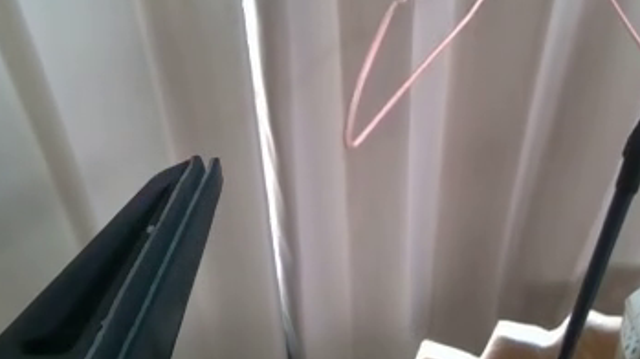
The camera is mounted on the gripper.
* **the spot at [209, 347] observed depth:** 111.9 cm
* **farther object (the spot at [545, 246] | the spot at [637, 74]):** The spot at [545, 246]
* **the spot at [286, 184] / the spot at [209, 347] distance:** 41.1 cm
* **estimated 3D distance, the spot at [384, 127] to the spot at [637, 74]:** 43.4 cm
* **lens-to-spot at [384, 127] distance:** 88.5 cm
